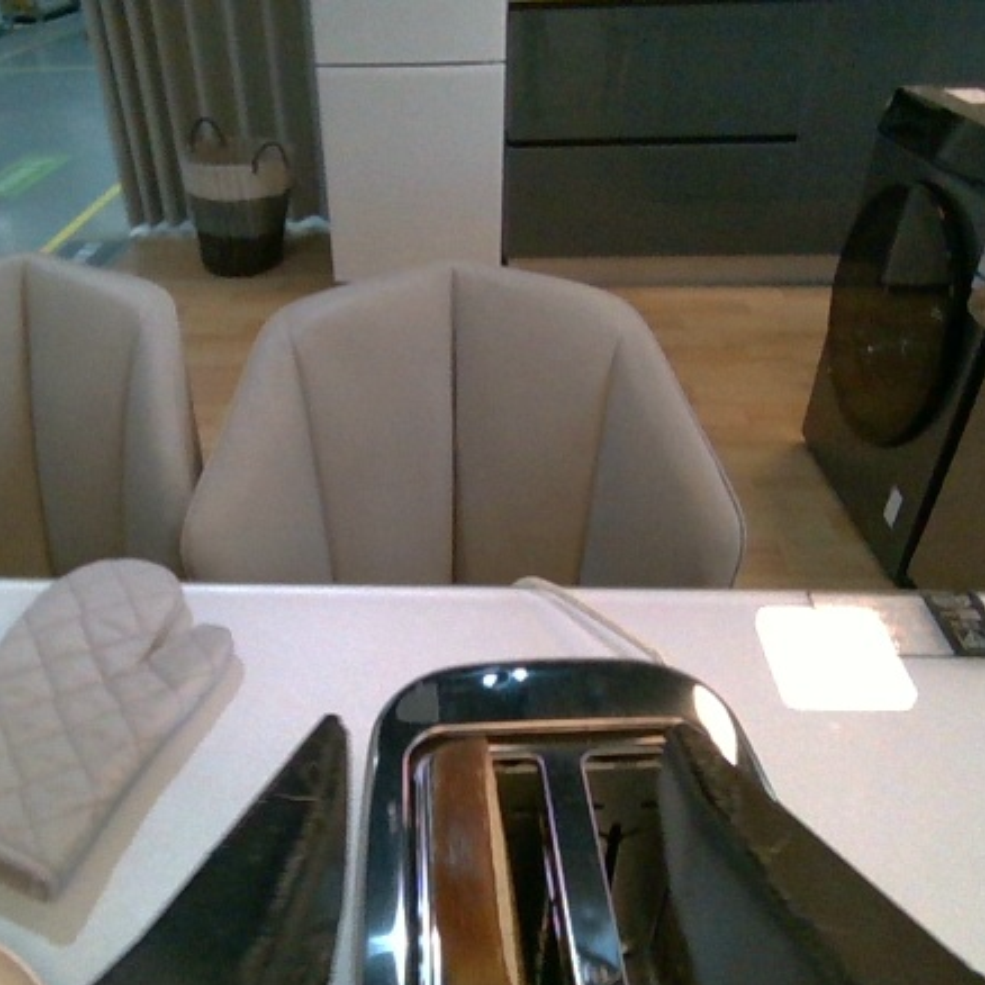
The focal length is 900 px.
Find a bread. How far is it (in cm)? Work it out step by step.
Pixel: (475, 911)
Opposite edges: (434, 916), (514, 905)
Size in pixels = sqrt((514 - 434)^2 + (916 - 905)^2) = 81 px
Real size ≈ 2.4 cm
Depth = focal length * real size / size in pixels = 900 * 2.4 / 81 = 26.7 cm
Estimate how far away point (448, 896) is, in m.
0.27
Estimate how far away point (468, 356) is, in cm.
86.1
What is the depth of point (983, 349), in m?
1.58
